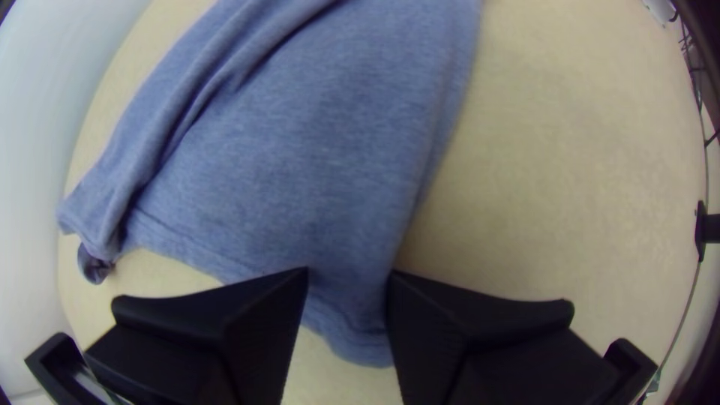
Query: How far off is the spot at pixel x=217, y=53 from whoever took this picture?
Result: 12.2 cm or so.
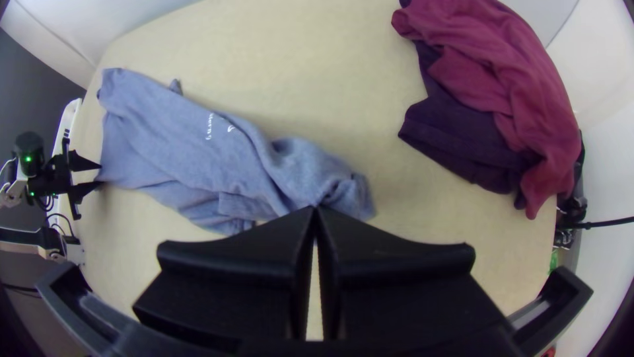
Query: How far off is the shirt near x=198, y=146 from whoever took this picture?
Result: 25.3 cm or so.
